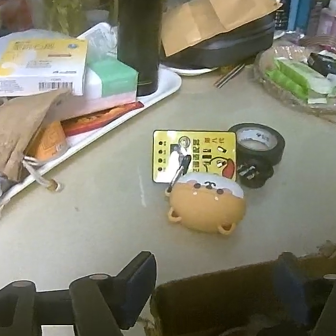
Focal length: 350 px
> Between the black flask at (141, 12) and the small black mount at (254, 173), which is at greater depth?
The black flask.
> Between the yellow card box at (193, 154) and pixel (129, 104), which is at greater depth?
Pixel (129, 104).
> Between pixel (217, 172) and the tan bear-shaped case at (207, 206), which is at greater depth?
Pixel (217, 172).
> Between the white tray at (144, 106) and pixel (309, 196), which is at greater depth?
The white tray at (144, 106).
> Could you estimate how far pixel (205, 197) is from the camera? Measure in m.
0.303 m.
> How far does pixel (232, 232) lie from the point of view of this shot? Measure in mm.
326 mm.
